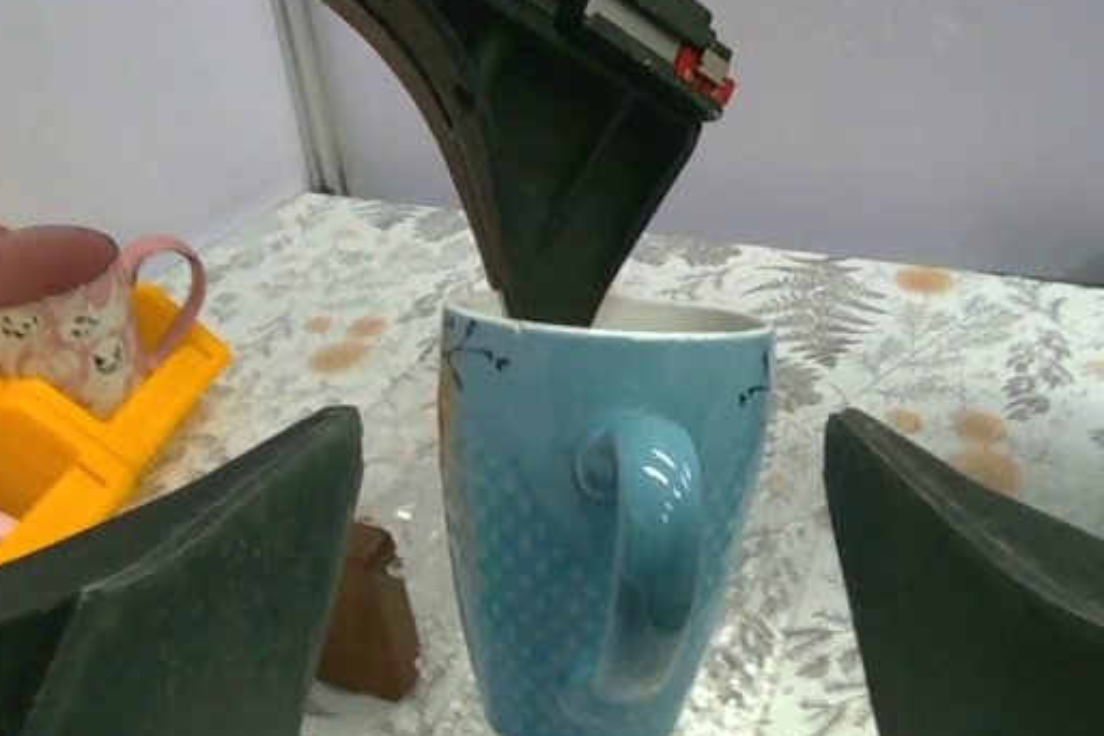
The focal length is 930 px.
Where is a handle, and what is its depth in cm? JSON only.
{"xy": [640, 461], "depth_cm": 17.3}
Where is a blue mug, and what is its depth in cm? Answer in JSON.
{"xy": [601, 418], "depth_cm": 19.1}
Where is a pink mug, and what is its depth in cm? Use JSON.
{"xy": [31, 289], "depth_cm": 50.2}
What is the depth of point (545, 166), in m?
0.246
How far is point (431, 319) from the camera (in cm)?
66.7
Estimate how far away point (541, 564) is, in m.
0.201
